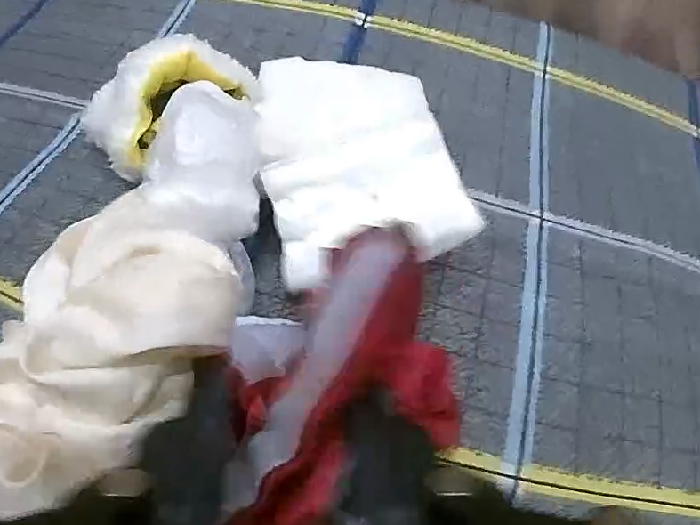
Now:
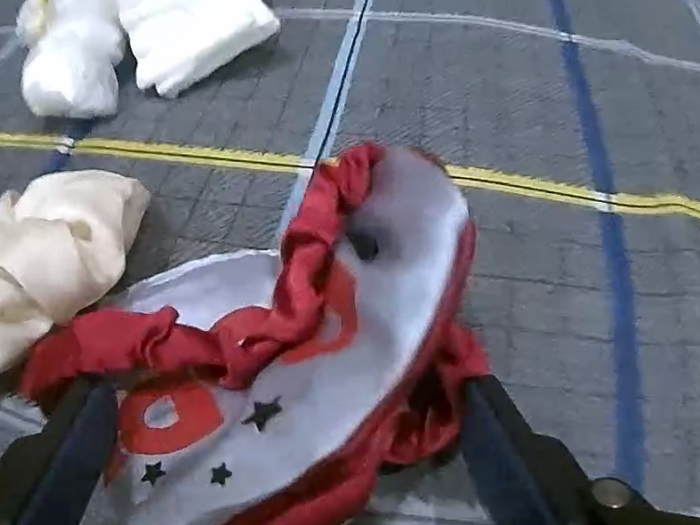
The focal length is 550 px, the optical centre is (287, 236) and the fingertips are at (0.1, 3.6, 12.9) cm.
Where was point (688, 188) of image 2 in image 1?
out of view
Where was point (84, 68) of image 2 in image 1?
[219, 254]
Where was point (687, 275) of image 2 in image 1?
out of view
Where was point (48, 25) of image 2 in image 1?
[155, 155]
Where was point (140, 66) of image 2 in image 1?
[289, 255]
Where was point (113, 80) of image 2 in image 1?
[249, 273]
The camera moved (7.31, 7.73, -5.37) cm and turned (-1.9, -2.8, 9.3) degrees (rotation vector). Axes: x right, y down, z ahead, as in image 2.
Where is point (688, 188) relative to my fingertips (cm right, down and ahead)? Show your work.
In image 1: out of view, so can't triangulate
Estimated depth ≈ 16.5 cm
Right of the camera ≈ 15.0 cm
Down from the camera ≈ -1.8 cm
Offset = (right, down, depth) - fingertips = (15.0, -1.8, 16.5) - (0.1, 3.6, 12.9) = (14.9, -5.4, 3.6) cm
If I closed now, would that point be between the fingertips? no
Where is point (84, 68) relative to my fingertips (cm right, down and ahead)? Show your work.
In image 1: (219, 254)
Lens distortion: too large to triangulate
Estimated depth ≈ 21.4 cm
Right of the camera ≈ -8.6 cm
Down from the camera ≈ -7.2 cm
Offset = (right, down, depth) - fingertips = (-8.6, -7.2, 21.4) - (0.1, 3.6, 12.9) = (-8.7, -10.8, 8.5) cm
If I closed now, would that point be between the fingertips? no
